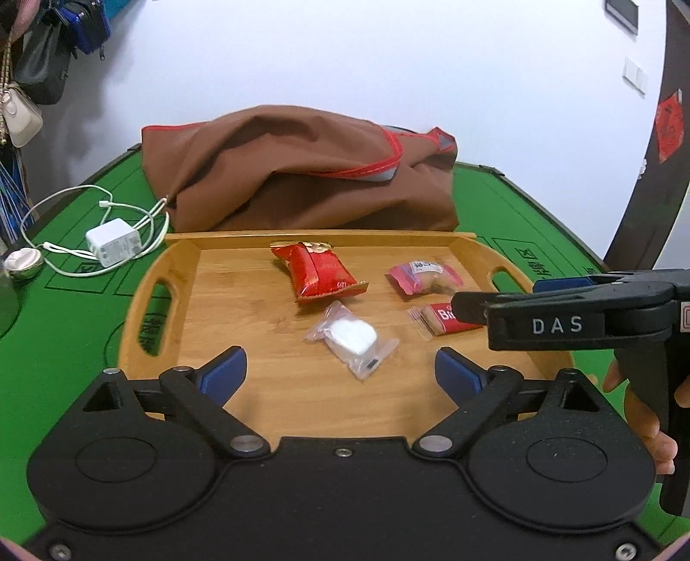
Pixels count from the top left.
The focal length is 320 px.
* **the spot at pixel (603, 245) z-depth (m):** 1.043
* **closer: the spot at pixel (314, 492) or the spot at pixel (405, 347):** spot at pixel (314, 492)
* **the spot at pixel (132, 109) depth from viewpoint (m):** 0.620
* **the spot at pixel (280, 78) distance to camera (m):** 0.647
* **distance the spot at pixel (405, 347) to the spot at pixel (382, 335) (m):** 0.021
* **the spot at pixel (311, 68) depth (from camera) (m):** 0.641
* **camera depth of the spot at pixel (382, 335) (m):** 0.257
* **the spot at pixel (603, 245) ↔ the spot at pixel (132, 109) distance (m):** 1.741
